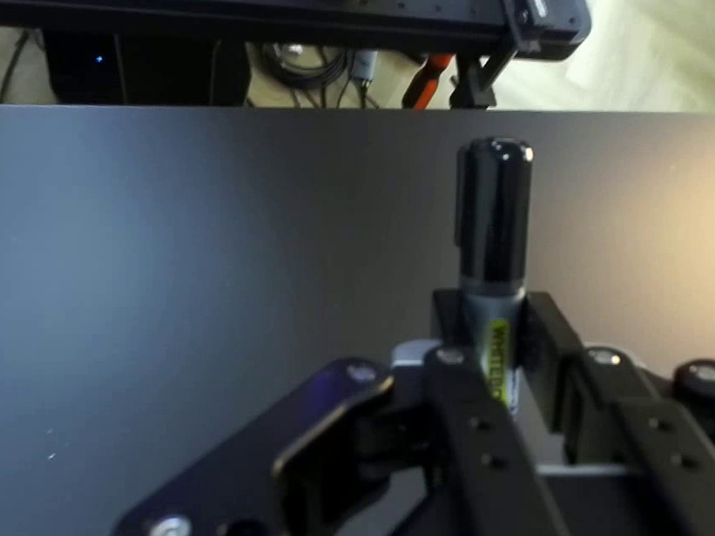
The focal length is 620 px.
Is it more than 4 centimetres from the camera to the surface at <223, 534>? Yes.
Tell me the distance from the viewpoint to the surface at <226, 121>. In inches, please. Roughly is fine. I'd estimate 16 inches.
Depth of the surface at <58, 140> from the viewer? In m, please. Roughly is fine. 0.38 metres from the camera.
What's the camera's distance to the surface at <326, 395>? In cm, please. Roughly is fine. Around 11 centimetres.
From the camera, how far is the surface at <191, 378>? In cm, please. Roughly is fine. Maybe 36 centimetres.
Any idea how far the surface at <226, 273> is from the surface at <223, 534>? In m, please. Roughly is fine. 0.31 metres or so.
